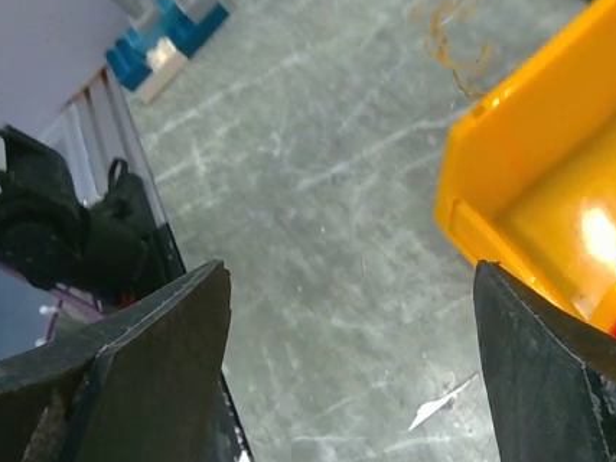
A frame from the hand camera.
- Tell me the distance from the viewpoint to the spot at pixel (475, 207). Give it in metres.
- About 0.314 metres from the camera.
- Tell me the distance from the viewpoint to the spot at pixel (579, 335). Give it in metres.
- About 0.091 metres from the camera.
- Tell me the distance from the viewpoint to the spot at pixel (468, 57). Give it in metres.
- About 0.388 metres from the camera.
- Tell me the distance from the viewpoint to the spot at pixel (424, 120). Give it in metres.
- About 0.390 metres from the camera.
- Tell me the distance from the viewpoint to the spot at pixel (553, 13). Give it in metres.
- About 0.358 metres from the camera.
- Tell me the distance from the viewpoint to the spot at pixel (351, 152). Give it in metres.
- About 0.419 metres from the camera.
